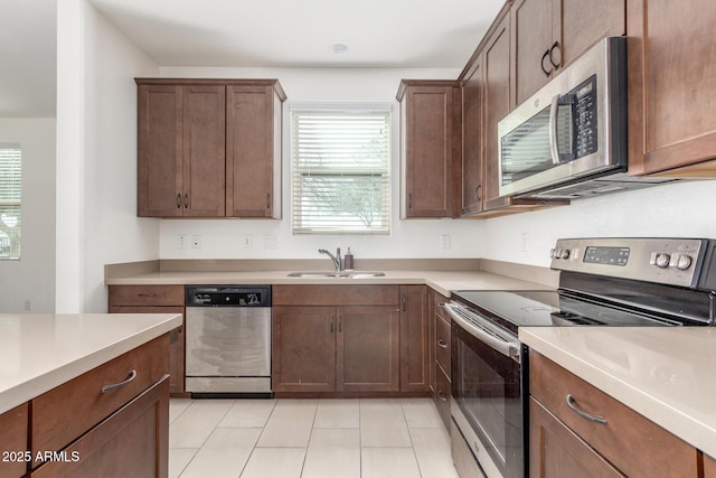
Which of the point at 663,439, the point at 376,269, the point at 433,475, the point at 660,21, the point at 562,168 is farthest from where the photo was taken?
the point at 376,269

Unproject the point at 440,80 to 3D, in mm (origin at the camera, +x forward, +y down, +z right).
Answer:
(3137, -1221, 632)

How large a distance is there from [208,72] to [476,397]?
3249mm

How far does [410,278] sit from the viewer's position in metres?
2.83

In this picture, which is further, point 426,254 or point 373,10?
point 426,254

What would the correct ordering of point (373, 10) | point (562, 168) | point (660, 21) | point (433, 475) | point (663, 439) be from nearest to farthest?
point (663, 439)
point (660, 21)
point (562, 168)
point (433, 475)
point (373, 10)

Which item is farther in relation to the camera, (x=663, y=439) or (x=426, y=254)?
(x=426, y=254)

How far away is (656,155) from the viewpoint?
107 cm

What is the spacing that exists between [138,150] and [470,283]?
2580 millimetres

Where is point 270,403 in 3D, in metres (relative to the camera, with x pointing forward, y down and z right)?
(2.81, 1.13, -0.60)

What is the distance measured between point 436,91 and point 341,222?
1.26 m

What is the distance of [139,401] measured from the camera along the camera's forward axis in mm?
1142

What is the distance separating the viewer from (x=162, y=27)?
9.28 ft

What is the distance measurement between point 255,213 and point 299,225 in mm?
441

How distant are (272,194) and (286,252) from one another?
55 cm

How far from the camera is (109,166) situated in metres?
2.72

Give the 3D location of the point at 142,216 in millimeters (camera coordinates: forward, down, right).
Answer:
(3061, -168, -1616)

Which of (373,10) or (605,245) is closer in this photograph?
(605,245)

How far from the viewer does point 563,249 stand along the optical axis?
1.88 m

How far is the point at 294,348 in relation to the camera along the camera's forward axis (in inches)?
110

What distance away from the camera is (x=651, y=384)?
711 mm

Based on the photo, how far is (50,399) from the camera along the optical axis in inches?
31.7

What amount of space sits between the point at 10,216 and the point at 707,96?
6898mm
